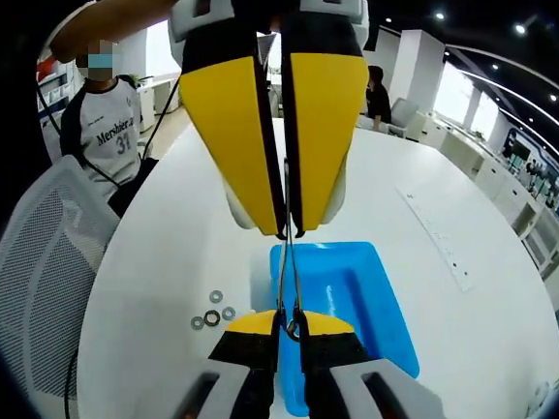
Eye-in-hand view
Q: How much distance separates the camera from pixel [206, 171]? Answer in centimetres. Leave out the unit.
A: 40.6
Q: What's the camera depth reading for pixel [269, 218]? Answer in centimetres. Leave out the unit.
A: 5.2
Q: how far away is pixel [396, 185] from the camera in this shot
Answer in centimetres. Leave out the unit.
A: 44.3
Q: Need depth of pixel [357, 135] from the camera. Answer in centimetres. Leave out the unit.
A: 69.0
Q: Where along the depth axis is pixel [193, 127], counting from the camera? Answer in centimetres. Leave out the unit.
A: 62.2
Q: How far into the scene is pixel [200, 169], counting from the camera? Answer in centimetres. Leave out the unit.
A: 41.0
